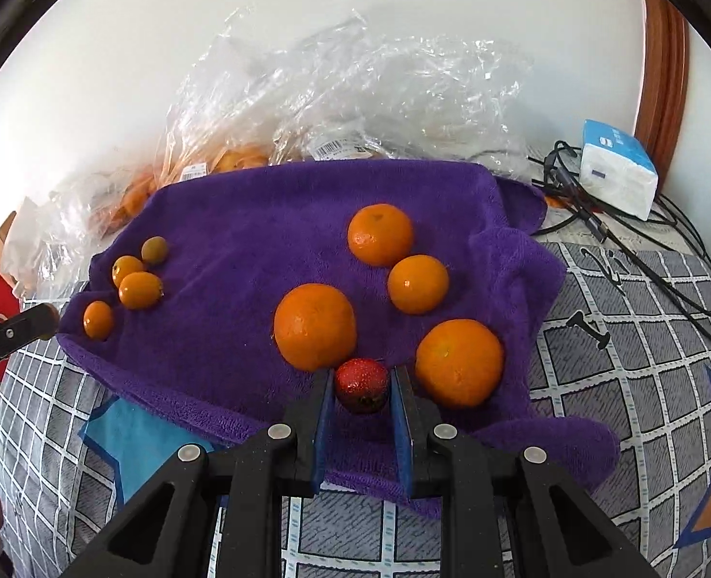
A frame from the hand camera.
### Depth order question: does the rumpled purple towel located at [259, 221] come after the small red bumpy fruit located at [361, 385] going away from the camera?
yes

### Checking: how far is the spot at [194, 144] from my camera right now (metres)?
Estimated at 0.301 m.

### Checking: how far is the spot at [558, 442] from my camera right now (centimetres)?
Roughly 7.5 cm from the viewpoint.

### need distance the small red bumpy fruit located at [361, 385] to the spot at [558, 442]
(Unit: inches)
Close to 3.0 in.

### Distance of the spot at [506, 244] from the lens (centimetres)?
It's about 13.5 cm away.

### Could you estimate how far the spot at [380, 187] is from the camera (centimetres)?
About 22.1 cm.

